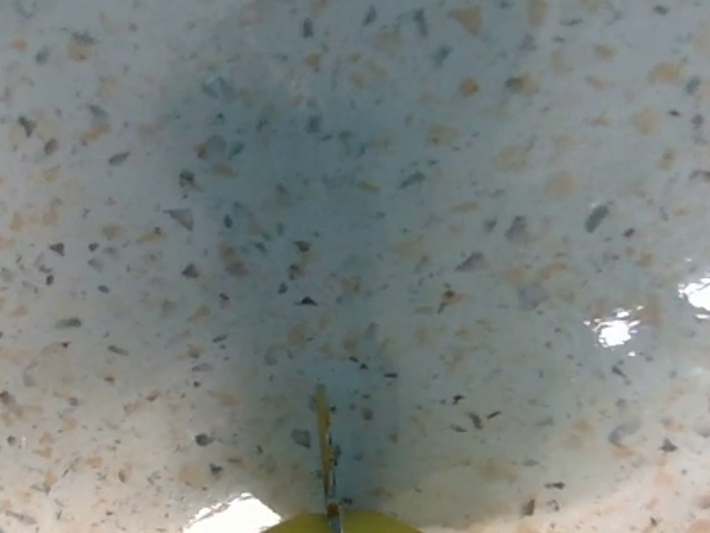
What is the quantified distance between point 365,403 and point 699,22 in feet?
0.196

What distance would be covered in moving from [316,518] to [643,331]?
0.049 m

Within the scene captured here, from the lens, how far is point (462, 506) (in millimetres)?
95

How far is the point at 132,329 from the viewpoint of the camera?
8.8 centimetres

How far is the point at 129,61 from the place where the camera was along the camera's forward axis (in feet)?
0.252

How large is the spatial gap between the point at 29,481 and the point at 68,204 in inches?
1.76

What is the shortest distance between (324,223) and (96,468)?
2.01 inches

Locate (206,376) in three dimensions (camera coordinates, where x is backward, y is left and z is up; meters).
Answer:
(-0.090, 0.020, -0.015)

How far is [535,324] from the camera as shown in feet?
0.280

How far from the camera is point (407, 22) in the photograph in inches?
2.94

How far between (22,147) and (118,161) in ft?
0.040

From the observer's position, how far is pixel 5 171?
0.267ft

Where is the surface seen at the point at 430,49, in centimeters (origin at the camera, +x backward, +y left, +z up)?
(-7.5, -0.8, 2.4)

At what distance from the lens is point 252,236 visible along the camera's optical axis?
0.272ft

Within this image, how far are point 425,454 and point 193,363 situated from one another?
0.035m

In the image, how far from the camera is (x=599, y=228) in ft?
0.266

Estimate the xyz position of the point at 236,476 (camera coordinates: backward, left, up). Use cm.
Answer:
(-9.5, 1.7, -3.1)

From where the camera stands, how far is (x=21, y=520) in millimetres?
99
